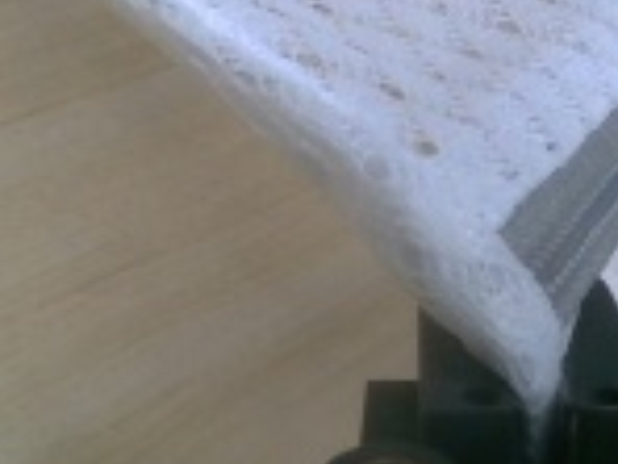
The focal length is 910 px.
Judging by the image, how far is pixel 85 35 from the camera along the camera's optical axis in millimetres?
145

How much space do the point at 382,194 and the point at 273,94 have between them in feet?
0.066

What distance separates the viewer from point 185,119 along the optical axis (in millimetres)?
149

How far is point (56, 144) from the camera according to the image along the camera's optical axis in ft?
0.447

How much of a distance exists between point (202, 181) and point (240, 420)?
0.125 feet

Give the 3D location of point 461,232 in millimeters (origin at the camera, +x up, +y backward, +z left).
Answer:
(0, -93, -16)

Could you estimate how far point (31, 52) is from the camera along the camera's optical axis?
0.139 metres

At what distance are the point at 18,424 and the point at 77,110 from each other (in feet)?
0.153

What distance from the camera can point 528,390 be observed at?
8.4cm

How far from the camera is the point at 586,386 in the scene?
0.078 meters

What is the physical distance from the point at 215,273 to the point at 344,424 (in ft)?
0.106

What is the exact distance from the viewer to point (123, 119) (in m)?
0.144

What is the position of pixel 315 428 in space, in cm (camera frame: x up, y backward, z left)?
(-3.1, -14.4, -0.1)

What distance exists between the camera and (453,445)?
0.254ft

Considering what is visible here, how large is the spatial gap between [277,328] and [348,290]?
1.6cm

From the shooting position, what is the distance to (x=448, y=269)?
0.092 m

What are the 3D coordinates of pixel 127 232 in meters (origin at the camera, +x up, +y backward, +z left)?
(0.000, -0.138, 0.026)
